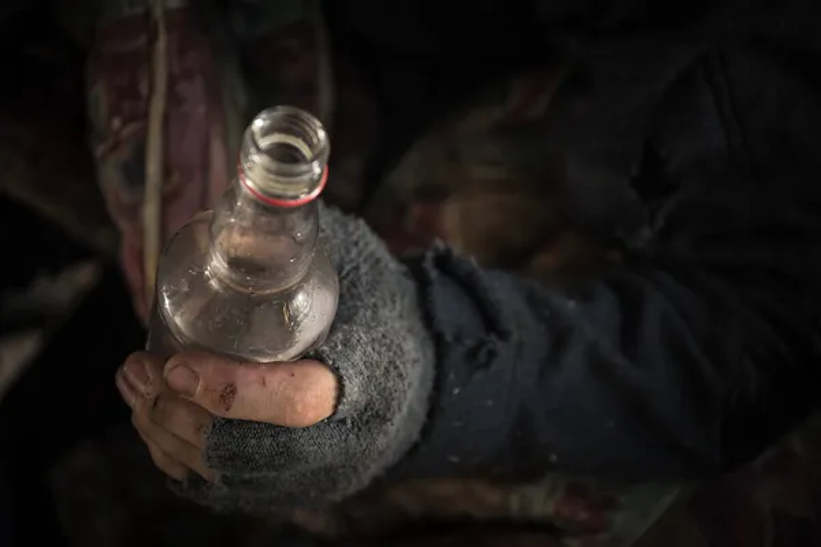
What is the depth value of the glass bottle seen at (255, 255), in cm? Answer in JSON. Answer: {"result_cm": 52.2}
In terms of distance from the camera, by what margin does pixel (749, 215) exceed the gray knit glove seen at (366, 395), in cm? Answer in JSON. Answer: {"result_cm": 13.8}
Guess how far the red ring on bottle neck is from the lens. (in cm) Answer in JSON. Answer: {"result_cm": 49.3}
